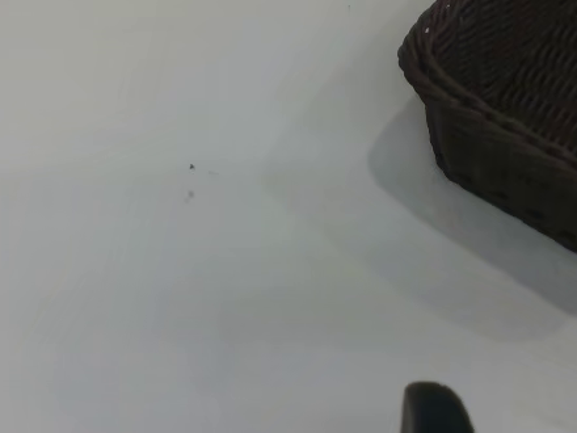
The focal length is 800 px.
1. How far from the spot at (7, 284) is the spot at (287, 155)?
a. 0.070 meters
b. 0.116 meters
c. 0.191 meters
c.
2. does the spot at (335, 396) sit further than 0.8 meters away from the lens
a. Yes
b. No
b.
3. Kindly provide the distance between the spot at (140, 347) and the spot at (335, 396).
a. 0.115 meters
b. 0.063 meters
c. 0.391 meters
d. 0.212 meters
a.
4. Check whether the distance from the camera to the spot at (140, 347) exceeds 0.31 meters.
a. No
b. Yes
b.
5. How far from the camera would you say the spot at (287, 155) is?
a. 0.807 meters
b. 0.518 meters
b.
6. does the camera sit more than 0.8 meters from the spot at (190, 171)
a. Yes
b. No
b.
